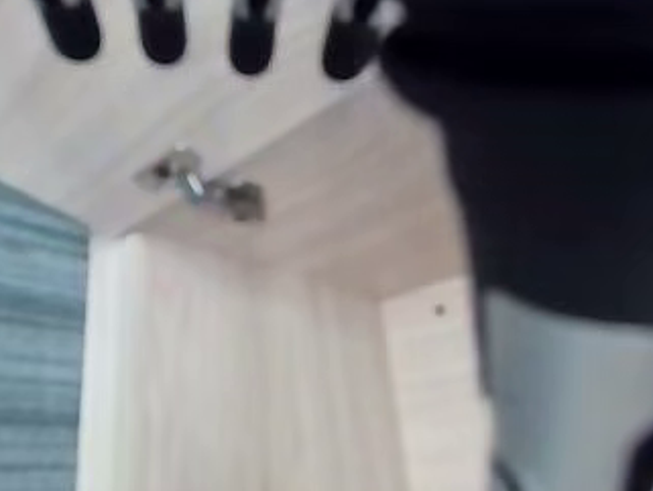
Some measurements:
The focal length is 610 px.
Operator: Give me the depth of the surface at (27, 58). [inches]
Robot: The surface at (27, 58) sits about 12.6 in away.
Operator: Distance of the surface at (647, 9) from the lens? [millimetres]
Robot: Estimated at 42 mm.
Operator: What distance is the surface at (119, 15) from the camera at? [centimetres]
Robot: The camera is 29.5 cm from the surface at (119, 15).
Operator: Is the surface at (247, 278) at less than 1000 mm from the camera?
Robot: yes
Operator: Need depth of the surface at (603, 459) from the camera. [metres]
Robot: Looks like 0.053 m.
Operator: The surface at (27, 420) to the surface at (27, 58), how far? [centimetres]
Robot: 27.2 cm
